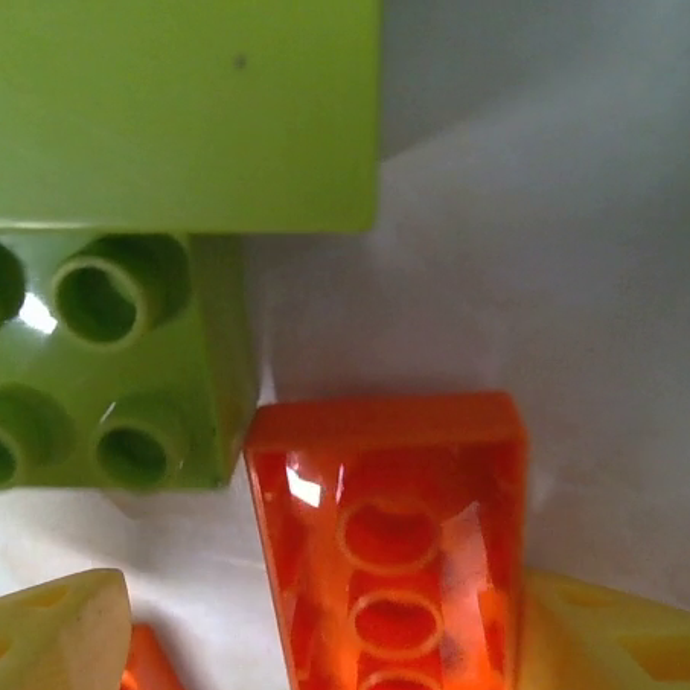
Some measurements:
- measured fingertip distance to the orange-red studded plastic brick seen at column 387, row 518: 0.9in
